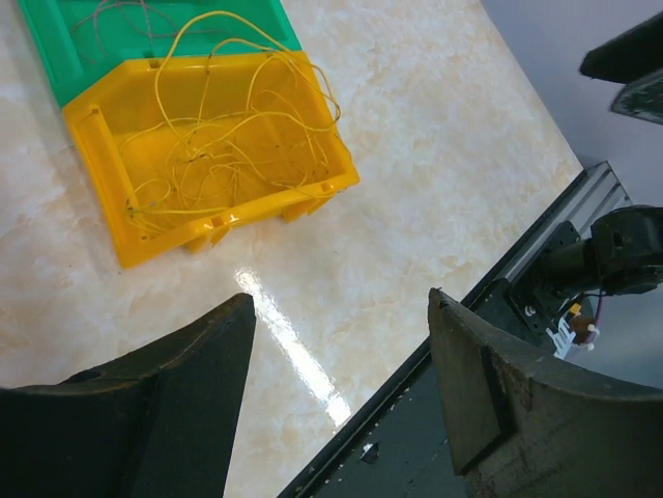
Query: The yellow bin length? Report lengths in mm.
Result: 183 mm.
